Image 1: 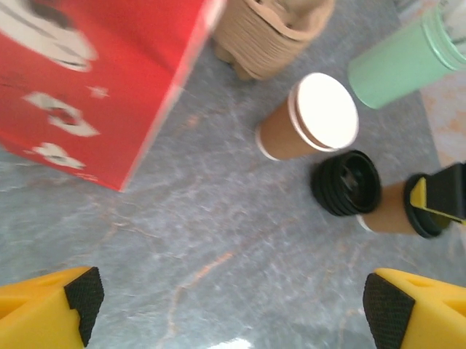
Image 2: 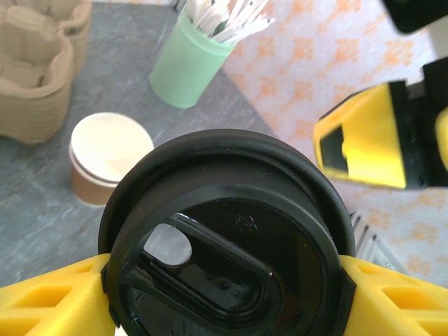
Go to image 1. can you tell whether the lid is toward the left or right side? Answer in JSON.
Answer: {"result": "right"}
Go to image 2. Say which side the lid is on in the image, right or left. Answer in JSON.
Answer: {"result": "left"}
